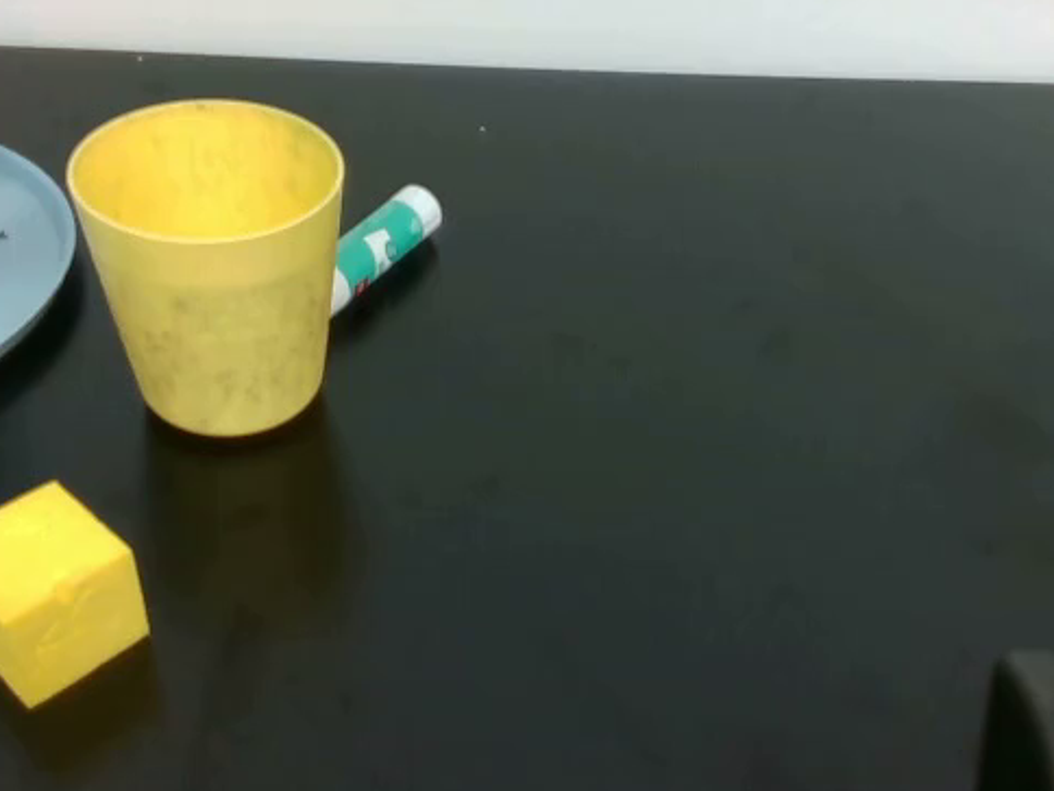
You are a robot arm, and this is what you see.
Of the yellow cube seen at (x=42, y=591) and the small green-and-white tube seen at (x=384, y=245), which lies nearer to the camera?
The yellow cube.

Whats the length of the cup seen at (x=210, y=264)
102mm.

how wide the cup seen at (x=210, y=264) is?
65mm.

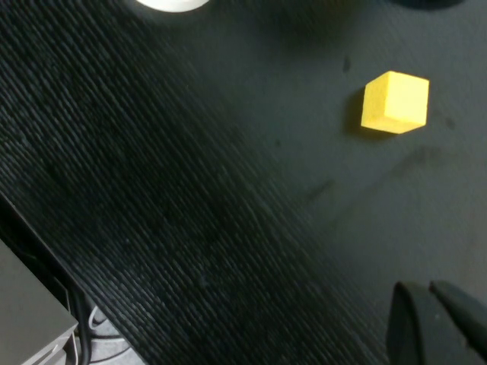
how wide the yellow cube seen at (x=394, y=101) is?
48mm.

